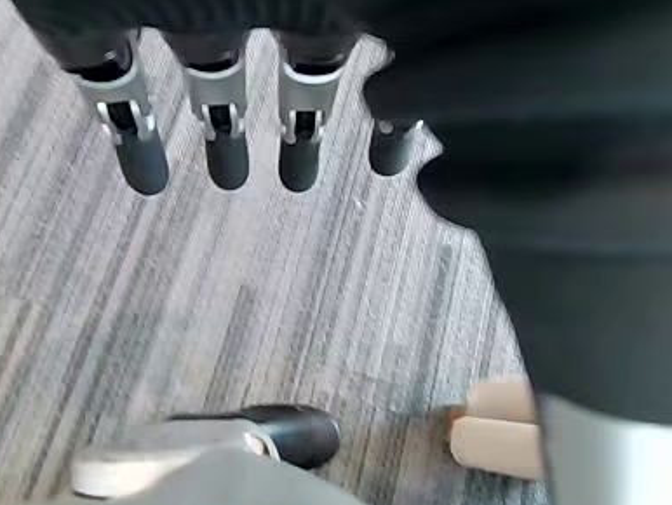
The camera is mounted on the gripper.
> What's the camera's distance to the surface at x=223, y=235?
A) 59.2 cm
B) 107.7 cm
A) 59.2 cm
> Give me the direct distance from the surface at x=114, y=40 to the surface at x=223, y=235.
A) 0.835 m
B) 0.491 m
B) 0.491 m
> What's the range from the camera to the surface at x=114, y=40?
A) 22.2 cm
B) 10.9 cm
B) 10.9 cm
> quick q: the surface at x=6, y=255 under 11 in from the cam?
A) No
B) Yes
A) No
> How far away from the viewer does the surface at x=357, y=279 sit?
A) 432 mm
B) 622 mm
B) 622 mm
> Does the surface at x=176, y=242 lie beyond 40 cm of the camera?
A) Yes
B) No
A) Yes
